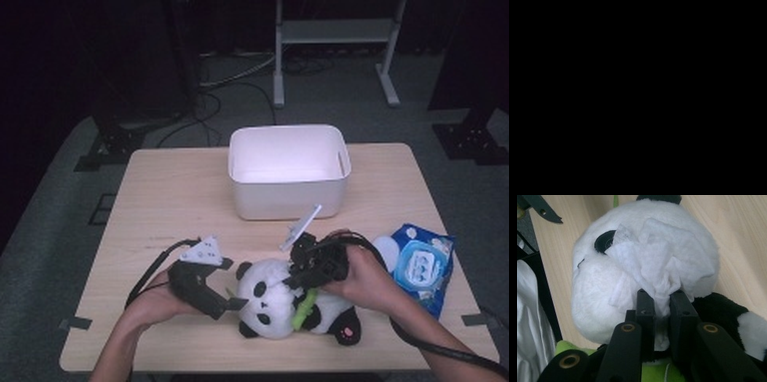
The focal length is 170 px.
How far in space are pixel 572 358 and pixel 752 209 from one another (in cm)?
26.2

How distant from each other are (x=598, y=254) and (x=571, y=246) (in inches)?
6.02

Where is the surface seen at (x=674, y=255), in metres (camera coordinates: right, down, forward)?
(0.018, -0.018, 0.094)

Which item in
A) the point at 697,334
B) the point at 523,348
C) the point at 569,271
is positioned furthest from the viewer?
the point at 523,348

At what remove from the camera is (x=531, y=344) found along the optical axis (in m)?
0.260

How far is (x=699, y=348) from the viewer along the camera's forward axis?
2.64 inches

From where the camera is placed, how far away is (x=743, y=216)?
21.6 centimetres

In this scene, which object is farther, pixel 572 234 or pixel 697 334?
pixel 572 234

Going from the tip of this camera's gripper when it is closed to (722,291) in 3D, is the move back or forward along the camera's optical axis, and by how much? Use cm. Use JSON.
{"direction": "forward", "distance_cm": 8.9}

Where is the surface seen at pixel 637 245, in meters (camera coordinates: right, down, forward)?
(-0.002, -0.024, 0.093)

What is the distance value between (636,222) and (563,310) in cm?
16.2

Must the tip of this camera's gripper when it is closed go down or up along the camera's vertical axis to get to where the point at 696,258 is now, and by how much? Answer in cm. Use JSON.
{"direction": "up", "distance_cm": 2.5}

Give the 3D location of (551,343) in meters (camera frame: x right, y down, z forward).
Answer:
(-0.151, 0.092, 0.281)

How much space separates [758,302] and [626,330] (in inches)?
7.49

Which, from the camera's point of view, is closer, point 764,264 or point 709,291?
point 709,291

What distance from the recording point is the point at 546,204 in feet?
0.336

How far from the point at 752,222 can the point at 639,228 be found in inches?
7.41

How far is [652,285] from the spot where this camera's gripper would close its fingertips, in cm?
2.1

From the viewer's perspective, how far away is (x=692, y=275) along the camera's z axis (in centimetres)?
9.5

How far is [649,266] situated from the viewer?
9.2 cm

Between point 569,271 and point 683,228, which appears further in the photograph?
point 569,271

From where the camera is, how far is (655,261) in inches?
3.63

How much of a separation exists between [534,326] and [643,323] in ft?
0.866

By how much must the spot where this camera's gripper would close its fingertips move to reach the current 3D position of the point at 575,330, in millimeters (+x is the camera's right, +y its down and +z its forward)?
(-91, 43, 95)

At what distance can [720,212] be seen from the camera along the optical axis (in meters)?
0.220

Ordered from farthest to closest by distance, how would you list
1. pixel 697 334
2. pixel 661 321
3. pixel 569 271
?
pixel 569 271, pixel 661 321, pixel 697 334

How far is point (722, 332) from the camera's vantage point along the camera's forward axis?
67 millimetres
